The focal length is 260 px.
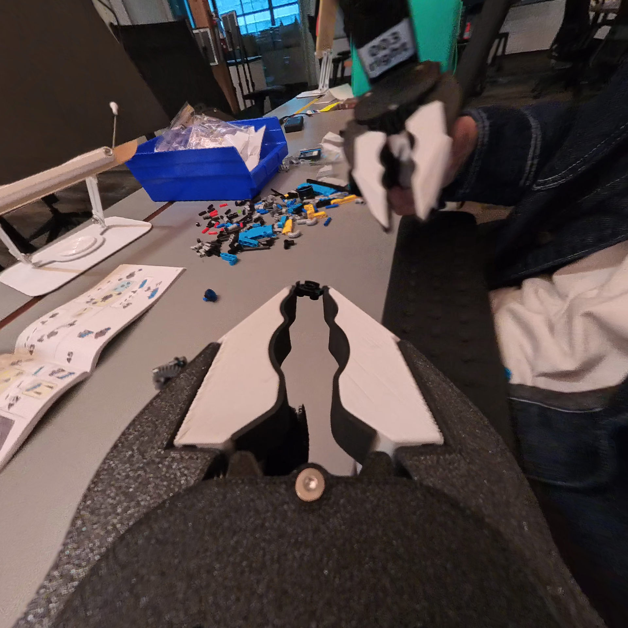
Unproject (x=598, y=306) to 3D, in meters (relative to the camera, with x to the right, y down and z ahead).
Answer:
(0.209, -0.005, 0.194)

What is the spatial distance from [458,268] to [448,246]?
4.4 centimetres

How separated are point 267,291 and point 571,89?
506.0cm

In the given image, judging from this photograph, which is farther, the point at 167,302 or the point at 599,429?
the point at 167,302

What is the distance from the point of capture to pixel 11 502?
20.6cm

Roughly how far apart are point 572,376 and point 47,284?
2.168ft

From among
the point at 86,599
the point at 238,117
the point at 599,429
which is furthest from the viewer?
the point at 238,117

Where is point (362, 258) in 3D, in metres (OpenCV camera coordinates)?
(0.066, -0.075, 0.361)

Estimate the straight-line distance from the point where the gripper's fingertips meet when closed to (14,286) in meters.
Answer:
0.559

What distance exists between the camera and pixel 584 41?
110.20 inches

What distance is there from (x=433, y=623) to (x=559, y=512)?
20.2cm

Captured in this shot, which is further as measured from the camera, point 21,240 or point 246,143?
point 21,240

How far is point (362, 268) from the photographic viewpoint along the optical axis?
0.346 metres

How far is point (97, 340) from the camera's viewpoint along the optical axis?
299 millimetres

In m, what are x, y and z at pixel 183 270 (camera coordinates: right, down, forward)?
(-0.197, -0.066, 0.397)

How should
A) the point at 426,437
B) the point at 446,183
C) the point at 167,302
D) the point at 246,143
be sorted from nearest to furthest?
the point at 426,437 → the point at 446,183 → the point at 167,302 → the point at 246,143

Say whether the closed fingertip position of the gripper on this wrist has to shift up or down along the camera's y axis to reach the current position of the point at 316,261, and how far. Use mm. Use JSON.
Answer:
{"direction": "up", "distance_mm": 59}

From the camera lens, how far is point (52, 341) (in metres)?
0.308

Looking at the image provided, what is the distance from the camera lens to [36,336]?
1.038 feet

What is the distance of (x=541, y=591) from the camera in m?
0.039

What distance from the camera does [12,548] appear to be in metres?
0.185

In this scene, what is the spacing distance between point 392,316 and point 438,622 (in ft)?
0.767

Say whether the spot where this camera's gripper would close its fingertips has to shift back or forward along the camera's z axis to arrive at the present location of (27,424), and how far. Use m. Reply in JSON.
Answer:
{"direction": "forward", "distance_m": 0.087}

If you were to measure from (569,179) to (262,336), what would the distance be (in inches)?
12.38

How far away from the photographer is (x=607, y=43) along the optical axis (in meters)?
2.279

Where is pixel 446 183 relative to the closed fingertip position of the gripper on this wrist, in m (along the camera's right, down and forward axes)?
(0.148, -0.131, 0.142)

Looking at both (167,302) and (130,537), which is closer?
(130,537)
